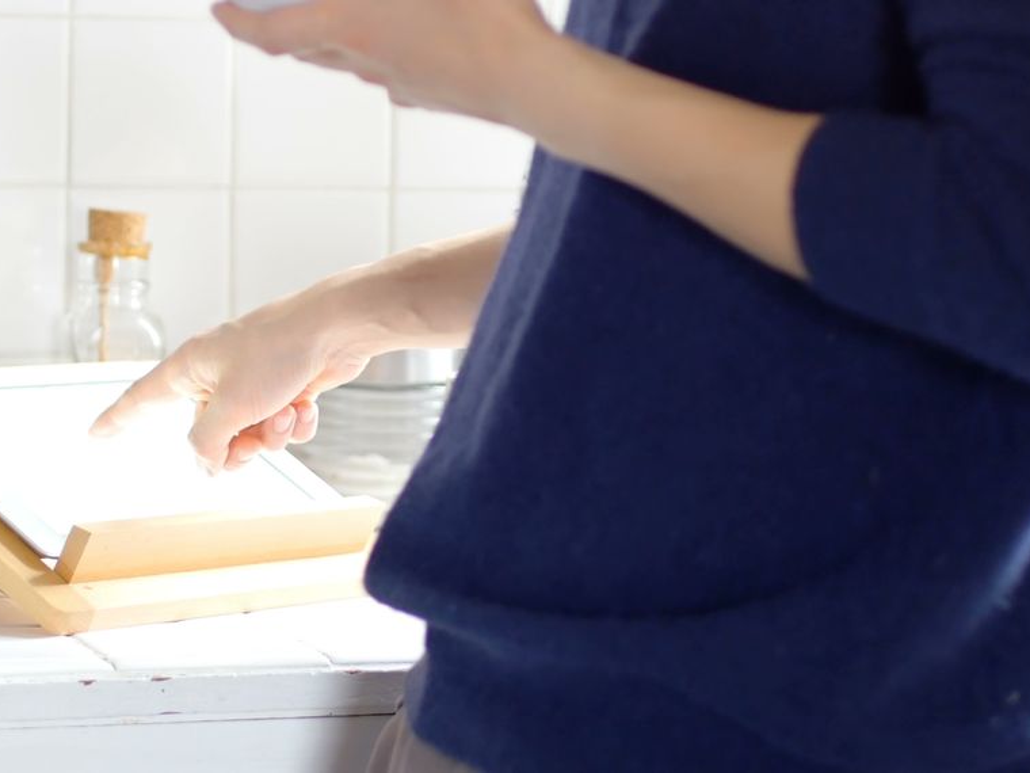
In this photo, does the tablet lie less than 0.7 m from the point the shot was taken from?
no
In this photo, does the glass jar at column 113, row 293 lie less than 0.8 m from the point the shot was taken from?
no
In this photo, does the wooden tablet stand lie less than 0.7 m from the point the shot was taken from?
no
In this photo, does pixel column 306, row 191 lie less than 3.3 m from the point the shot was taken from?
yes
